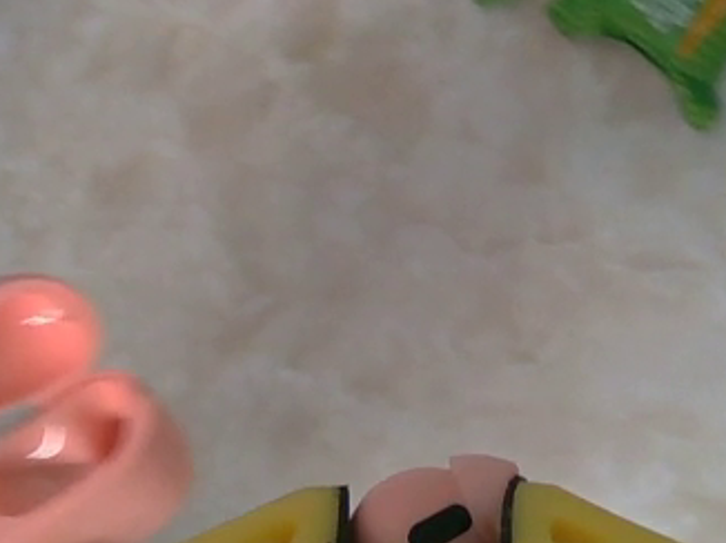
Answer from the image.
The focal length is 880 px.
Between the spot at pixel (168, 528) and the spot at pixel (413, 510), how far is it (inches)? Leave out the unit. 13.5
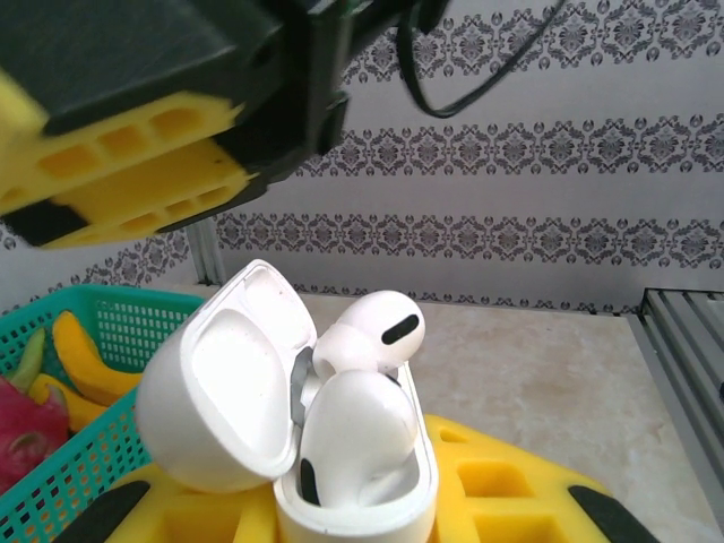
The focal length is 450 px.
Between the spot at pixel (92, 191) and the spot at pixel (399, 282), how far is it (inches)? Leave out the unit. 25.7
